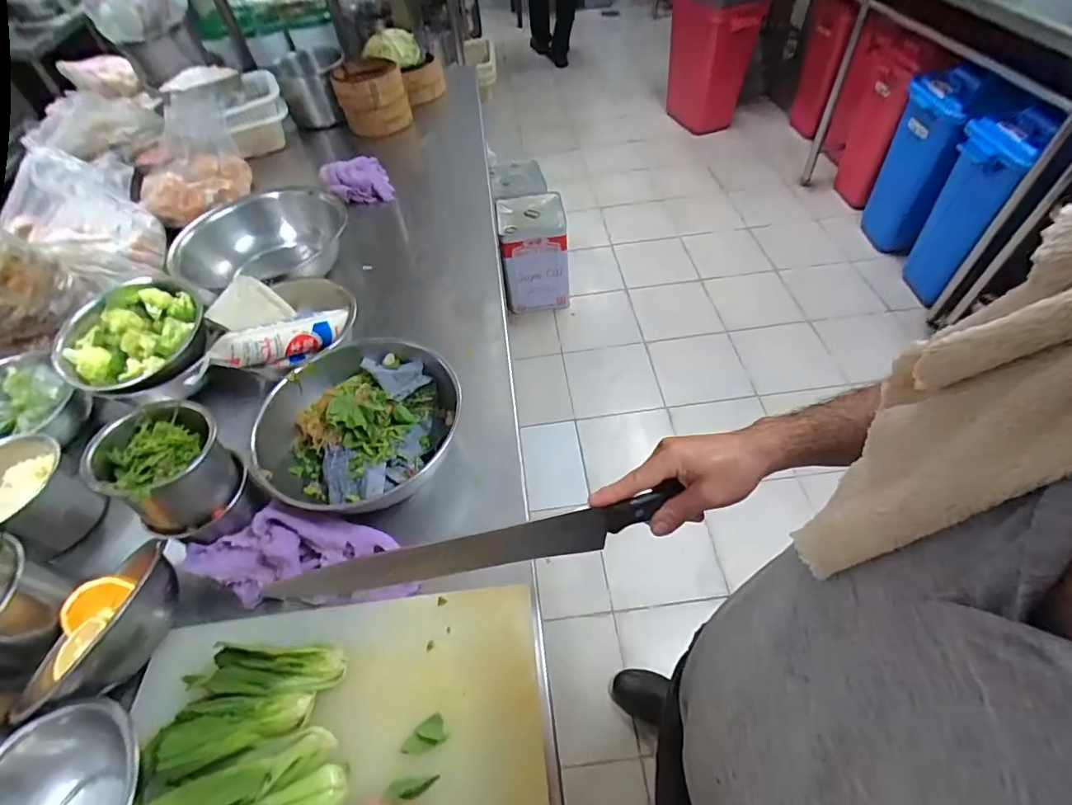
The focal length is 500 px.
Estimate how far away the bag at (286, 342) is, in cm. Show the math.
Opposite edges: (206, 357), (347, 325)
Physical span ≈ 18.1 cm
Span in pixels = √((347 − 206)² + (357 − 325)²) = 145 px
Distance from the camera = focal length × physical span ÷ span in pixels = 500 × 18.1 ÷ 145 = 62.4 cm
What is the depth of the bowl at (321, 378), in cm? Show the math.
Opposite edges: (252, 426), (455, 426)
Physical span ≈ 22.7 cm
Span in pixels = 455 − 252 = 203 px
Distance from the camera = focal length × physical span ÷ span in pixels = 500 × 22.7 ÷ 203 = 55.9 cm
